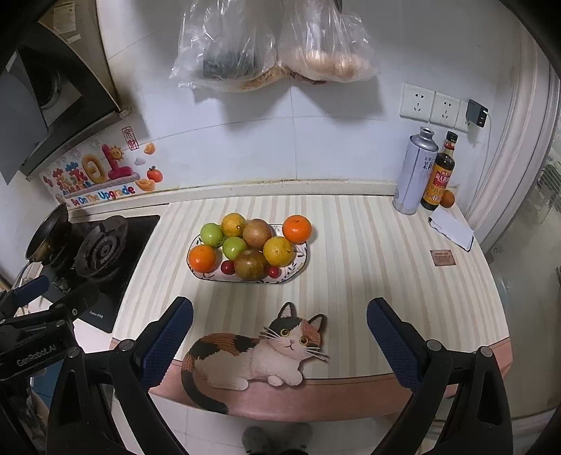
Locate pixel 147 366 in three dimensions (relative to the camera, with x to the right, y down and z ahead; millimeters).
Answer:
(-52, 51, 62)

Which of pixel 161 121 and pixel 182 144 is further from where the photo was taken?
pixel 182 144

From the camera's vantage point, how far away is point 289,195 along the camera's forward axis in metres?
0.622

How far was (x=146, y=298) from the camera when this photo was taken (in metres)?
0.442

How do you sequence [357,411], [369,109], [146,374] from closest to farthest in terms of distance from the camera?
[146,374] → [357,411] → [369,109]

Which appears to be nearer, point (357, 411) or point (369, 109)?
point (357, 411)

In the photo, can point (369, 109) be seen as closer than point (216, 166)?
Yes

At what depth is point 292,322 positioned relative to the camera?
1.275 feet

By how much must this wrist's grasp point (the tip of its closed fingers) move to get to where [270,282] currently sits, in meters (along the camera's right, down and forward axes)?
(-0.017, 0.051, 0.294)

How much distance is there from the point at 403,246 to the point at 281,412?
1.475ft

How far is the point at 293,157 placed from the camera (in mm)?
539

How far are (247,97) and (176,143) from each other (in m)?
0.238

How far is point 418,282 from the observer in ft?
1.329

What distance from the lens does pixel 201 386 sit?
313mm

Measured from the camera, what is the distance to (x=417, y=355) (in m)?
0.063

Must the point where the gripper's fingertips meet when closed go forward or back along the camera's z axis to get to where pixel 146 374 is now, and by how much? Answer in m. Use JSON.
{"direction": "back", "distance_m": 0.069}

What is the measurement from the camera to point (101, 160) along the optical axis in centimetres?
52.5

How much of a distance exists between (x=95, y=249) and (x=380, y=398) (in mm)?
869

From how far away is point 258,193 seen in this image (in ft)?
2.052

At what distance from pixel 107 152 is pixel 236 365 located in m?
0.729

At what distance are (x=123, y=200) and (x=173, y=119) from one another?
42.1 cm

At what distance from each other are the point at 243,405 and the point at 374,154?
64.0cm

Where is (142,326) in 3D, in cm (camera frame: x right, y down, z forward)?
(-31.2, 20.3, 39.6)

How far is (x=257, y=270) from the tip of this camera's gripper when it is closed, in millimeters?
286

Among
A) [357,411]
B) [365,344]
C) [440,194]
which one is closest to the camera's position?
[357,411]

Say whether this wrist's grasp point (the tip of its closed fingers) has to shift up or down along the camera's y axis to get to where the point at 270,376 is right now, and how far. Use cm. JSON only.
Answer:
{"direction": "down", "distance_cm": 20.6}

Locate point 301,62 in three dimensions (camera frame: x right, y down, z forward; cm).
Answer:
(3.9, -31.0, 28.6)
